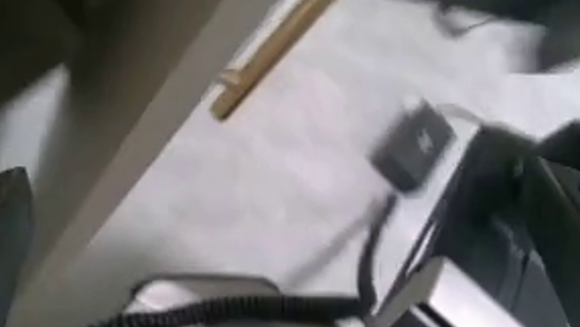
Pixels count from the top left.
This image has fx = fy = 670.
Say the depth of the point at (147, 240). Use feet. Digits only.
2.9
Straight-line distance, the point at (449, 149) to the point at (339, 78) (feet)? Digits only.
1.0
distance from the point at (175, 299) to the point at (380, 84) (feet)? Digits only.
2.8
